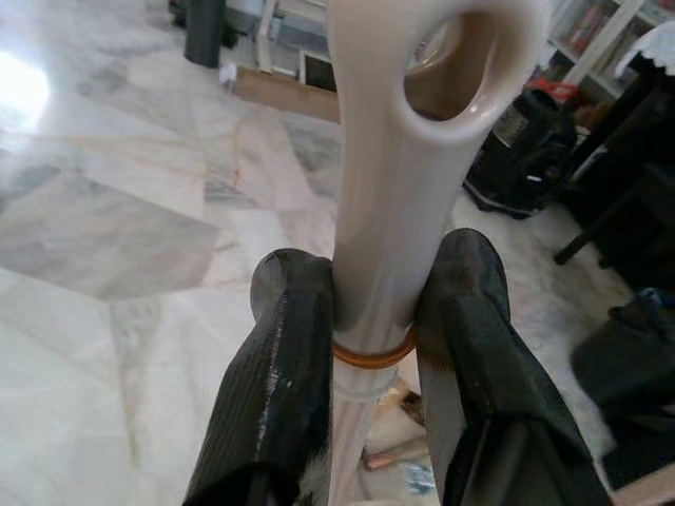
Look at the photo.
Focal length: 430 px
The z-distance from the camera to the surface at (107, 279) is 905 mm.
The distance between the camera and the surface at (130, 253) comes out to 964 mm.
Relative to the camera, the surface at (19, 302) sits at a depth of 823 mm.
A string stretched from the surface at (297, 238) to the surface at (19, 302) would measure 629 mm.
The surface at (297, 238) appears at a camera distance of 1184 mm.
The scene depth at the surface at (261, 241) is 1127 mm.
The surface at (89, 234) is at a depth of 958 mm.
